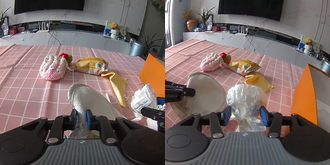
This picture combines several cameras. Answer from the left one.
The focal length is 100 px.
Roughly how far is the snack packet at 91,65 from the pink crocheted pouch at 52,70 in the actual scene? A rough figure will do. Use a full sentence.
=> Going straight from the snack packet at 91,65 to the pink crocheted pouch at 52,70 covers 13 cm.
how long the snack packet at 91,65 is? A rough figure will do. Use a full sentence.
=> Measured along its longest side, the snack packet at 91,65 is about 11 cm.
